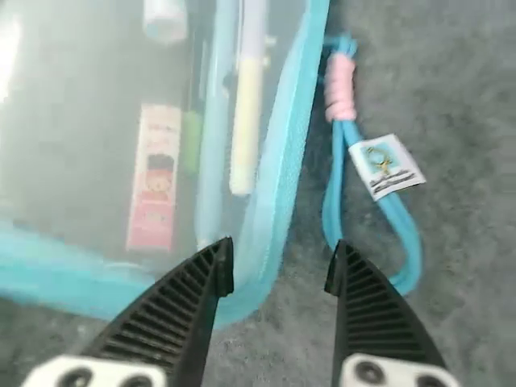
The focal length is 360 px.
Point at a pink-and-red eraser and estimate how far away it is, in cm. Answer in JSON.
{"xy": [154, 173], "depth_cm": 17.8}
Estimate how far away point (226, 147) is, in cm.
17.7
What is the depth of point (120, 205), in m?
0.17
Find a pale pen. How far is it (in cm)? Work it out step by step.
Position in the image: (247, 97)
Opposite edges: (236, 96), (262, 98)
Apparent size = √((262 − 236)² + (98 − 96)²) = 26 px
True size ≈ 1.3 cm
Depth = focal length × true size ÷ apparent size = 360 × 1.3 ÷ 26 = 18.0 cm
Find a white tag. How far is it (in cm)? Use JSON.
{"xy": [385, 167], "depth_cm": 18.6}
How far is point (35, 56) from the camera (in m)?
0.18
